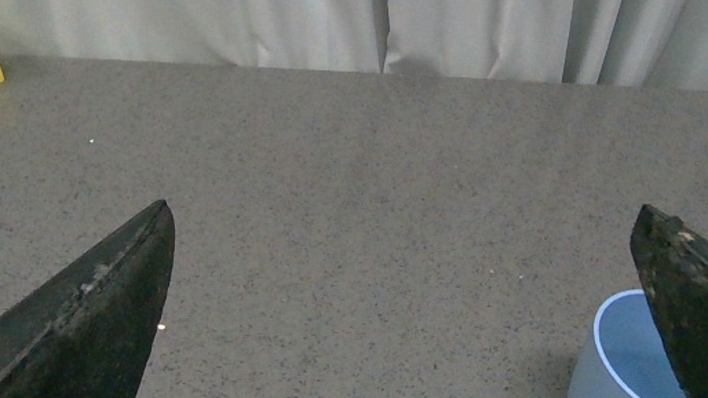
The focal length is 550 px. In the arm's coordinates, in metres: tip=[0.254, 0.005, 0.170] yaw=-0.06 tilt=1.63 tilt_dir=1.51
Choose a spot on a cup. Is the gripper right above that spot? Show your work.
Cup: pixel (624, 389)
Where the gripper would land: below the image
Error right in the image ≈ 0.123 m
Error up in the image ≈ 0.088 m
Image right, in the arm's axes = (cos(yaw), sin(yaw)) = (cos(-0.06), sin(-0.06)) = (0.998, -0.060)
Image up, in the arm's axes = (-sin(yaw), cos(yaw)) = (0.060, 0.998)
Move = error right × image right + error up × image up = 0.123 × (0.998, -0.060) + 0.088 × (0.060, 0.998) = (0.128, 0.080) m
Goal = tip + move = (0.254, 0.005) + (0.128, 0.080) = (0.382, 0.085) m
Length of the move = √(0.128² + 0.080²) = 0.151 m
Lined up (within 0.02 m)? 0.151 ≥ 0.02, so no
